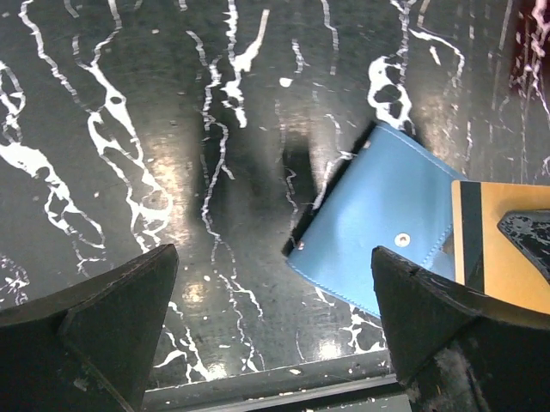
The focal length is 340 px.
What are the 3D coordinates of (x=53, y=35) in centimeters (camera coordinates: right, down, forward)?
(-11.9, -9.3, 17.7)

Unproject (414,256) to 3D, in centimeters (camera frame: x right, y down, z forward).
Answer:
(8.8, 3.0, 21.1)

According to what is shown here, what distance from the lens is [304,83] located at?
0.640 feet

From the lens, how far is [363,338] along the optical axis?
24.5 centimetres

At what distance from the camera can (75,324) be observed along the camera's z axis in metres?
0.075

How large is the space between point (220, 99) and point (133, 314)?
0.432ft

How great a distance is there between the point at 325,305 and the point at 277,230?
6.6 centimetres

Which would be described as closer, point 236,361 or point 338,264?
point 338,264

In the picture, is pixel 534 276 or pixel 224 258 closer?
pixel 534 276

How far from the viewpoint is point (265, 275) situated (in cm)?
22.5

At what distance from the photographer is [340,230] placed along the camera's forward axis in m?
0.204

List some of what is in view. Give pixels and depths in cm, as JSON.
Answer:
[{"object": "tan-gold credit card", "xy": [507, 262], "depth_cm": 16.8}]

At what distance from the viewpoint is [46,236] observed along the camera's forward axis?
205 millimetres

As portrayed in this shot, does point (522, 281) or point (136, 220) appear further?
point (136, 220)

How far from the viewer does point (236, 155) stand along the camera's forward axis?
20.2 centimetres

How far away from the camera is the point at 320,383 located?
10.76 inches

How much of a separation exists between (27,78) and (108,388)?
0.579 ft

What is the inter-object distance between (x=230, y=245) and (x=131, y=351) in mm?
116
